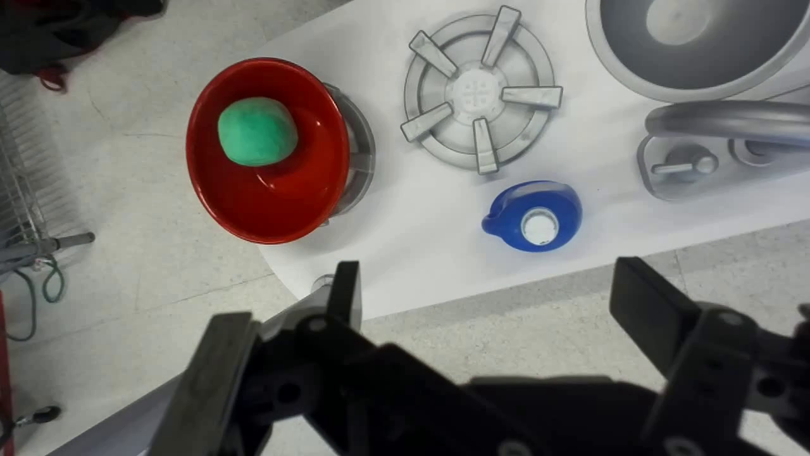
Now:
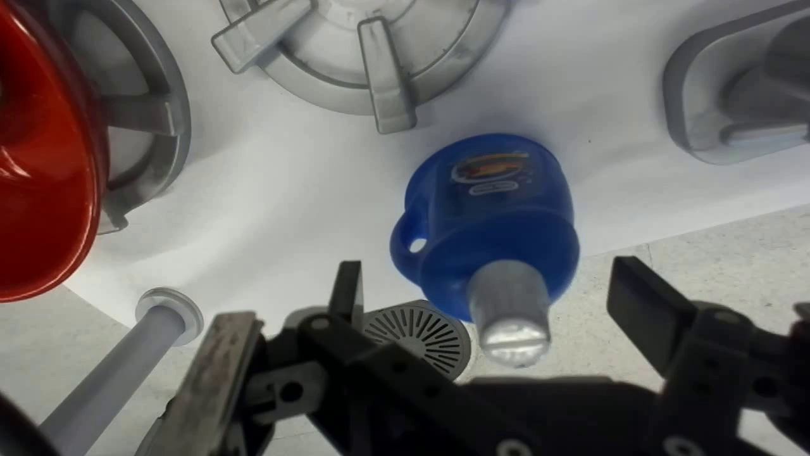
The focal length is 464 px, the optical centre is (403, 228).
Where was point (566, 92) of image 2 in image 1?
[582, 161]
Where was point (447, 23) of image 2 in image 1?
[518, 123]
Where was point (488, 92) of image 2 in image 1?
[539, 159]
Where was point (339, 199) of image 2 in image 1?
[450, 218]
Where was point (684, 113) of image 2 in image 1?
[644, 170]
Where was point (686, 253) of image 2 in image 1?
hidden
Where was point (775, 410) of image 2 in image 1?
on the gripper
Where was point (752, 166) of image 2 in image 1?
[697, 208]
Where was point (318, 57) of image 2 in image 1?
[449, 139]
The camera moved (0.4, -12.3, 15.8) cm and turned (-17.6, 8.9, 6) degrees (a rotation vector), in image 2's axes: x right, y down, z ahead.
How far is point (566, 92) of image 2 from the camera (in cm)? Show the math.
Match in image 1: (582, 161)
Lens distortion: small
With the camera's turn undone = (582, 161) rotated by (17.6, -8.9, -6) degrees = (501, -6)
Shift in y = -6 - 92 = -98 px
Pixels from centre = -6 - 228 = -234 px
Depth = (focal length * move down - pixels from centre * move ahead) / shift = (464 * (-12.3) - (-234) * 15.8) / (-98) = (-5707.2 - (-3697.2)) / (-98) = -2010 / (-98) = 20.5 cm
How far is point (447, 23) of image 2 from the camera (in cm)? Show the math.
Match in image 1: (518, 123)
Lens distortion: small
With the camera's turn undone = (518, 123) rotated by (17.6, -8.9, -6) degrees = (433, -48)
Shift in y = -48 - 23 = -71 px
Pixels from centre = -48 - 228 = -276 px
Depth = (focal length * move down - pixels from centre * move ahead) / shift = (464 * (-12.3) - (-276) * 15.8) / (-71) = (-5707.2 - (-4360.8)) / (-71) = -1346.4 / (-71) = 19.0 cm
